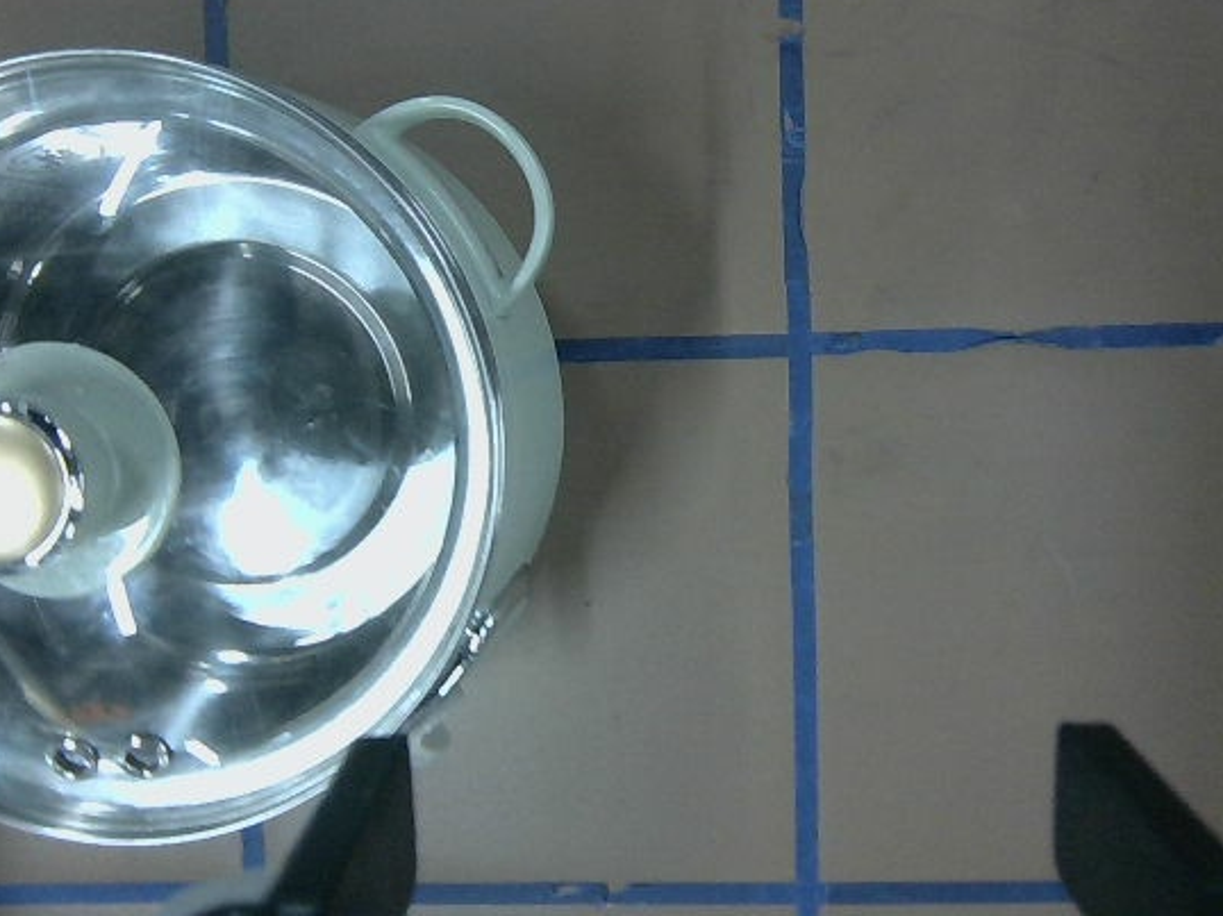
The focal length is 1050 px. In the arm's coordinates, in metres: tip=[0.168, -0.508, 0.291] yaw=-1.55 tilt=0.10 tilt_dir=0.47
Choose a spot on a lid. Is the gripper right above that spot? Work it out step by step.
Lid: at (155, 212)
Where the gripper would land: (711, 506)
Error right in the image ~ -0.204 m
Error up in the image ~ 0.121 m
Image right, in the arm's axes = (cos(yaw), sin(yaw)) = (cos(-1.55), sin(-1.55)) = (0.021, -1.000)
Image up, in the arm's axes = (-sin(yaw), cos(yaw)) = (1.000, 0.021)
Move = error right * image right + error up * image up = -0.204 * (0.021, -1.000) + 0.121 * (1.000, 0.021) = (0.117, 0.207) m
New position = tip + move = (0.168, -0.508) + (0.117, 0.207) = (0.285, -0.301) m
Length of the move = sqrt(0.117**2 + 0.207**2) = 0.238 m
Lined up (within 0.02 m)? 0.238 >= 0.02, so no
